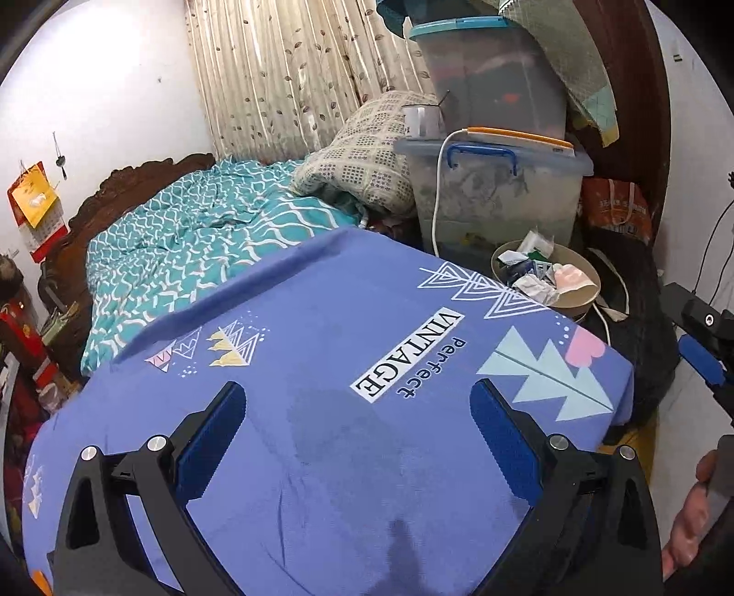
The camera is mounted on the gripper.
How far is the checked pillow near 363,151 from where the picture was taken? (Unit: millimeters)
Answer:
approx. 693 mm
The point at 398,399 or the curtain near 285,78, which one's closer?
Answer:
the point at 398,399
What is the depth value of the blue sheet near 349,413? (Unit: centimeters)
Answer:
approx. 27.9 cm
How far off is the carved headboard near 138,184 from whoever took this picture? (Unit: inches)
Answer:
approx. 58.0 in
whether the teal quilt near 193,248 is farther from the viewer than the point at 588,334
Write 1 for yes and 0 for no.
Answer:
1
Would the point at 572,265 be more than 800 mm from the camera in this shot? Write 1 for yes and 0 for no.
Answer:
0
